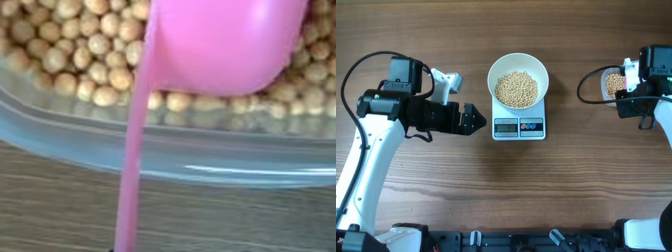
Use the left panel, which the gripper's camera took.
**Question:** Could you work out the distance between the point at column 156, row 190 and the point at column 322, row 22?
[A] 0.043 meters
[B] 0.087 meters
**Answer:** [B] 0.087 meters

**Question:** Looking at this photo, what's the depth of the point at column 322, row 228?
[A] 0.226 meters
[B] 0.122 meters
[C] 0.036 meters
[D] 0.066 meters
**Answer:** [A] 0.226 meters

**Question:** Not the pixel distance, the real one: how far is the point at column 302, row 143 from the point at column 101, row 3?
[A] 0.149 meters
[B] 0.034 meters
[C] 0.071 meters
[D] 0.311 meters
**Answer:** [C] 0.071 meters

